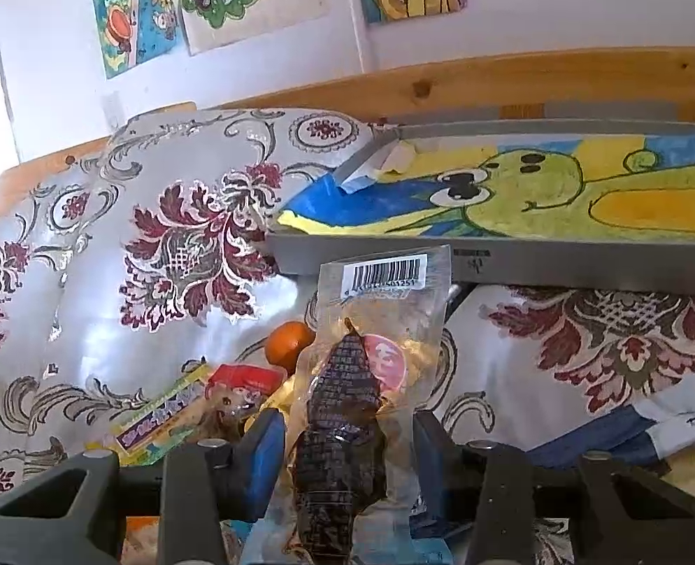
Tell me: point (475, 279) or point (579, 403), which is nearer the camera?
Point (579, 403).

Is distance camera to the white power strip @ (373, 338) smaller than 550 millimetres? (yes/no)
The camera can't see the white power strip from here.

